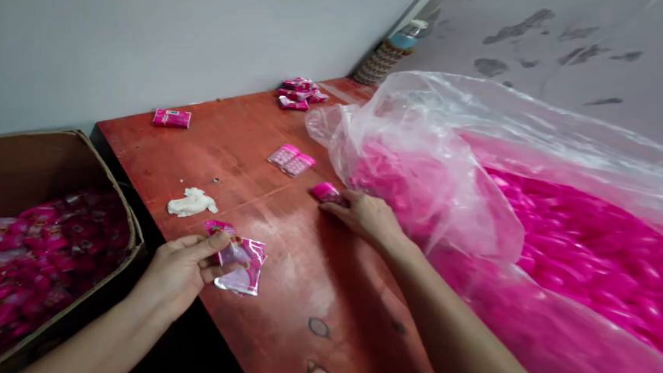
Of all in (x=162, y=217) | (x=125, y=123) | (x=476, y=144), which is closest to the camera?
(x=162, y=217)

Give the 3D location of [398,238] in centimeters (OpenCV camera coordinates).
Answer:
(7.0, 7.9, 36.8)

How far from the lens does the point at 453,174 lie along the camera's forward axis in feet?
1.475

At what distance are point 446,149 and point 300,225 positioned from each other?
27.1cm

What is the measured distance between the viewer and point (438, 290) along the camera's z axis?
0.343 metres

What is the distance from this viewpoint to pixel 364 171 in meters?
0.511

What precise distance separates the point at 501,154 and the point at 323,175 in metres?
0.324

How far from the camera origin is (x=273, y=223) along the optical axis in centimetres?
38.9

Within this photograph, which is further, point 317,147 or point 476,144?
point 476,144

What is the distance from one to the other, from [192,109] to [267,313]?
18.74 inches

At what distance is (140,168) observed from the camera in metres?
0.311

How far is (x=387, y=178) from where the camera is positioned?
0.489m

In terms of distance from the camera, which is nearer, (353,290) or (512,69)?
(353,290)

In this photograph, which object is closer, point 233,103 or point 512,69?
point 233,103

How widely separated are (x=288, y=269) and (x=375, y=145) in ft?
0.957

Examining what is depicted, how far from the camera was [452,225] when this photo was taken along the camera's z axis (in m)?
0.446

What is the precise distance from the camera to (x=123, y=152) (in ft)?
1.019

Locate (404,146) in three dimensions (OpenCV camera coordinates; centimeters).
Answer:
(10.9, -8.8, 44.8)

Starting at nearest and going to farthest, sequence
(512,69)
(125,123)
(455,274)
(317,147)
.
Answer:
(125,123), (455,274), (317,147), (512,69)

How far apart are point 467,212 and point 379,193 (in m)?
0.111

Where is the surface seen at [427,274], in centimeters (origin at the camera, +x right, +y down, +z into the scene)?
(9.1, 12.1, 35.1)

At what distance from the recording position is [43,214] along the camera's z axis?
1.205 feet

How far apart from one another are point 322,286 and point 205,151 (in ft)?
1.061
